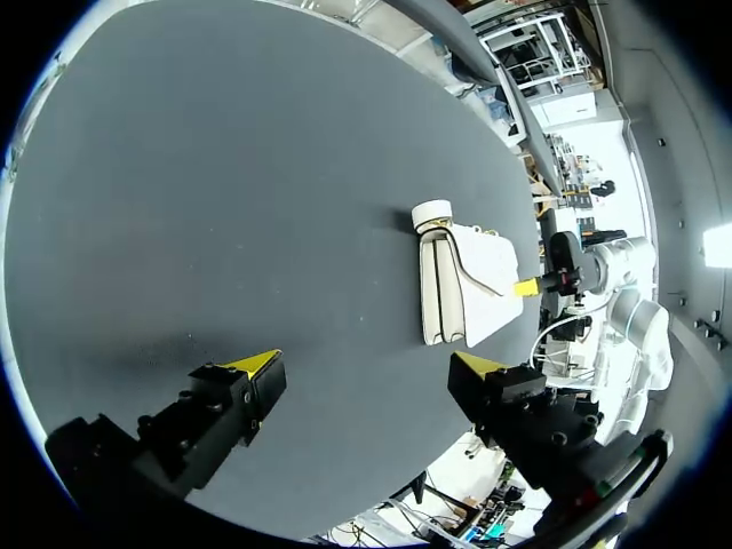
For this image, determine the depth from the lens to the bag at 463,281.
25 centimetres
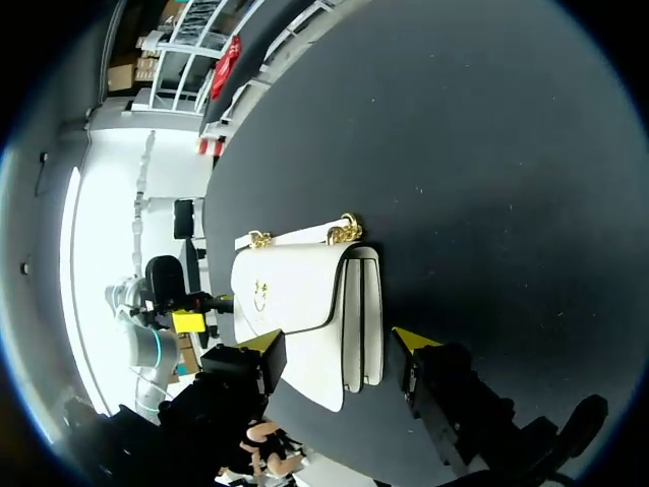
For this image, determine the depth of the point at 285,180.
27 centimetres
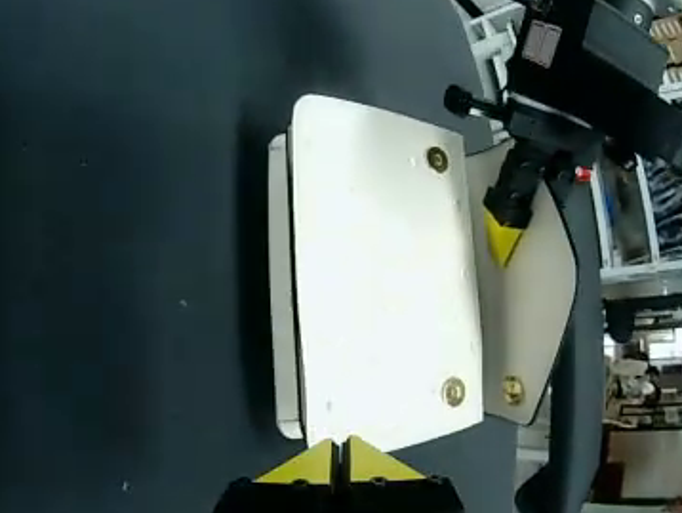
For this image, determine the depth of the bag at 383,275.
22 centimetres
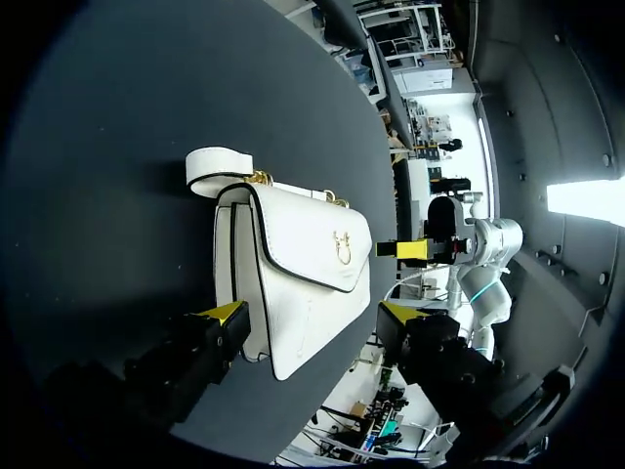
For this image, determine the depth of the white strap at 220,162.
11 centimetres
